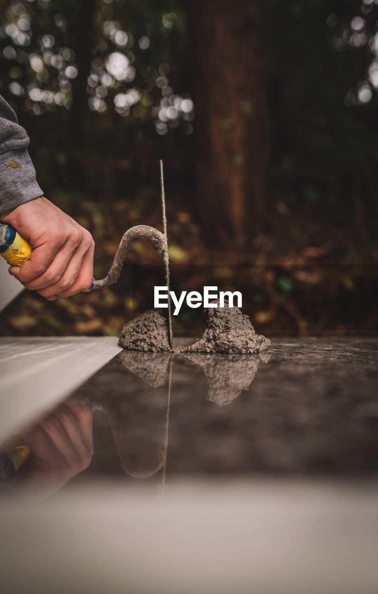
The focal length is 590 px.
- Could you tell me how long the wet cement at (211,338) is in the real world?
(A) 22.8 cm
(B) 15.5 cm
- B
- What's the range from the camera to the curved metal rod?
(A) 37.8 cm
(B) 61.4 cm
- B
